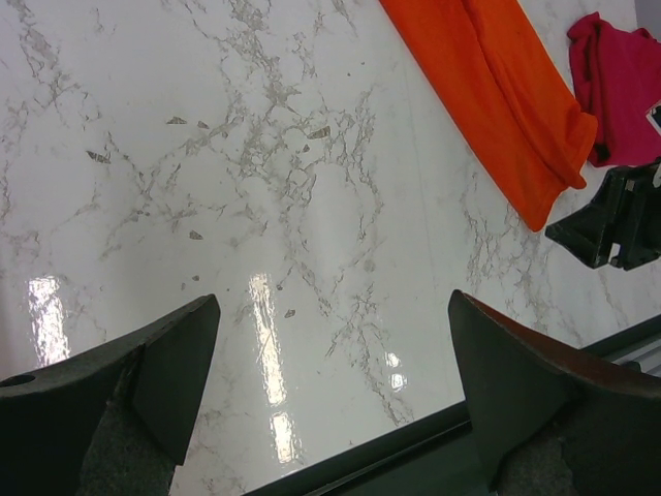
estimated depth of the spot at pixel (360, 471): 38.7 cm
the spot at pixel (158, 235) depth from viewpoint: 30.9 cm
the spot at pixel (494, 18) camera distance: 49.2 cm
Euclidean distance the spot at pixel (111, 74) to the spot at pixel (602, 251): 45.6 cm
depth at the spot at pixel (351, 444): 38.3 cm
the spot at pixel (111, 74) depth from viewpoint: 29.8 cm
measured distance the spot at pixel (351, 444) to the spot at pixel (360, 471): 3.0 cm
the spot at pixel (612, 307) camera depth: 60.4 cm
